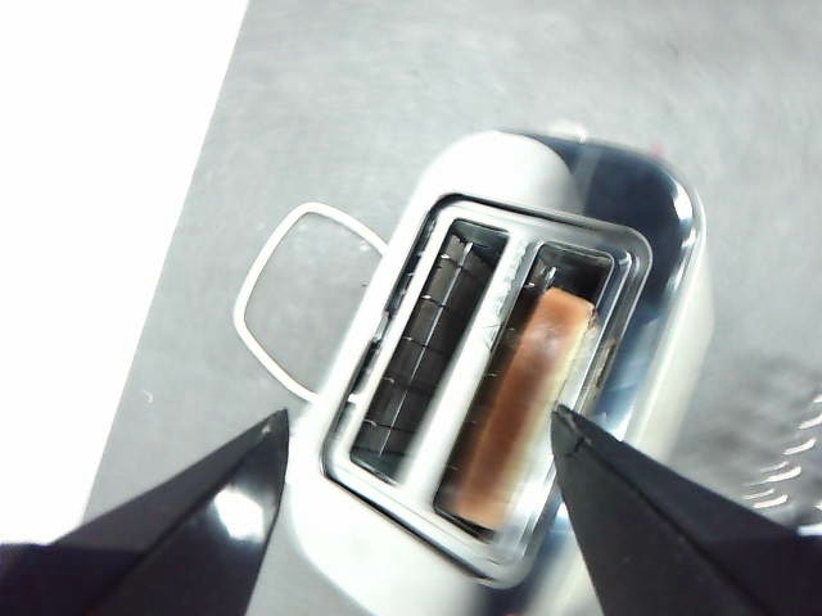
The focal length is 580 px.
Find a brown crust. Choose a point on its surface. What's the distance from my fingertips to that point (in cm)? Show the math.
Where the fingertips would meet: at (420, 426), depth ≈ 13.3 cm
Brown crust: at (497, 449), depth ≈ 26.1 cm
Ahead = object depth - fingertip depth = 26.1 - 13.3 = 12.8 cm
Right of the fingertips ≈ 3.4 cm
Down from the fingertips ≈ 3.6 cm
Distance = sqrt(ahead^2 + right^2 + down^2) = sqrt(12.8^2 + 3.4^2 + 3.6^2) = 13.7 cm
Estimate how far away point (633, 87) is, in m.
0.480
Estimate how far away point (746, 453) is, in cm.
37.9
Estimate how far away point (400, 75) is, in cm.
59.1
